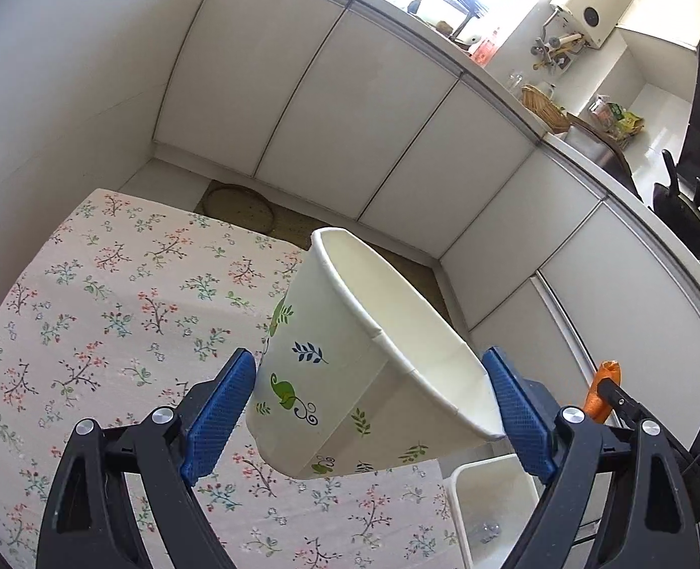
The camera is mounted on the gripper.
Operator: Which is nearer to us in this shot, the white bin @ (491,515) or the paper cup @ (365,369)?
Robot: It looks like the paper cup is nearer.
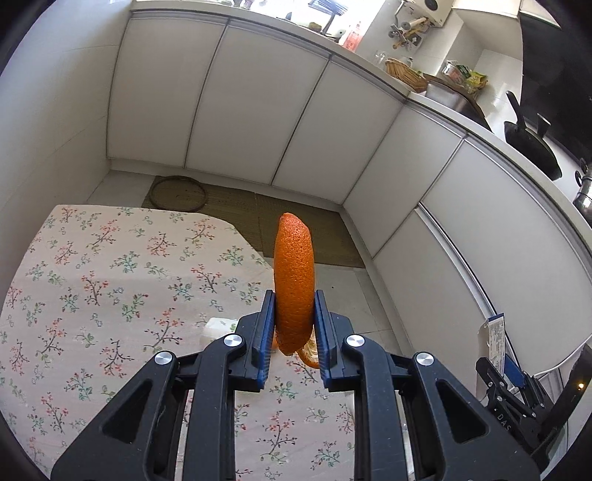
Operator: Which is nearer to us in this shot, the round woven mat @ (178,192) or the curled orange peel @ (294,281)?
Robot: It looks like the curled orange peel is nearer.
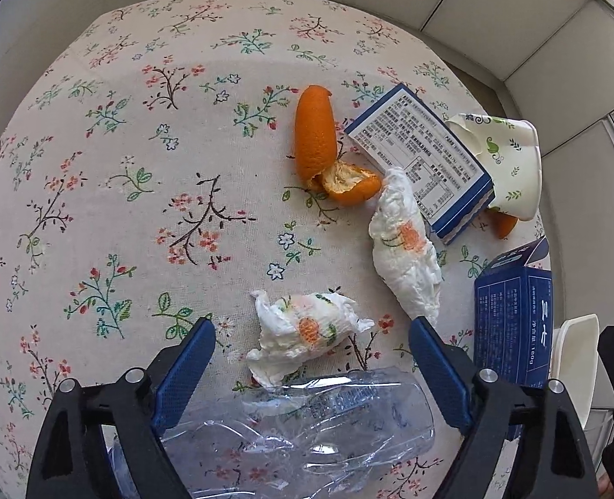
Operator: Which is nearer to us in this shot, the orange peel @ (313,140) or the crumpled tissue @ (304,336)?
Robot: It looks like the crumpled tissue is nearer.
